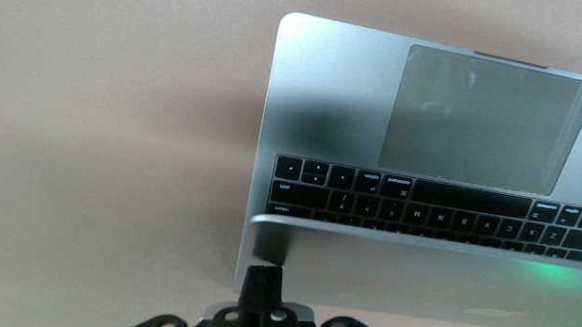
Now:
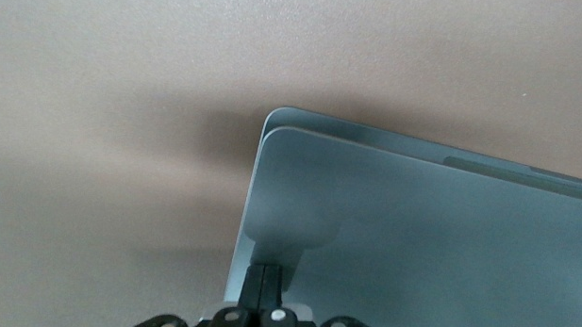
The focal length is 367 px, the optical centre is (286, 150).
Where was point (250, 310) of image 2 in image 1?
on the gripper
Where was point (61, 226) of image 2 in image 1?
[132, 116]
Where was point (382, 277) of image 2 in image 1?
[370, 139]
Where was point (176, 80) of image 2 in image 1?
out of view
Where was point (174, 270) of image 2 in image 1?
[216, 147]
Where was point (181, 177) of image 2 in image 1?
[219, 72]
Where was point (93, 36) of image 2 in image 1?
out of view
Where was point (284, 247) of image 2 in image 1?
[297, 118]
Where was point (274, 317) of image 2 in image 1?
on the gripper
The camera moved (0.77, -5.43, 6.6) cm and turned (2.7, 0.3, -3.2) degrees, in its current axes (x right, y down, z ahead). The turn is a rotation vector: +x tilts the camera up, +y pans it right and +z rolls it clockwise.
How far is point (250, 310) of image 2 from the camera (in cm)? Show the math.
Match in image 1: it moves with the camera, so can't triangulate
Estimated depth ~ 12.5 cm
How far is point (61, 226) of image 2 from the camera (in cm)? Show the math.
Match in image 1: (132, 116)
Lens distortion: small
Corrected for the turn = (132, 116) rotated by (-2.7, -0.3, 3.2) degrees = (132, 125)
Disparity in y = 125 - 226 = -101 px
Pixels from centre = 125 - 150 = -25 px
Depth = (focal length * move down - pixels from centre * move ahead) / disparity = (367 * (-5.43) - (-25) * 6.6) / (-101) = (-1992.81 - (-165)) / (-101) = -1827.81 / (-101) = 18.1 cm
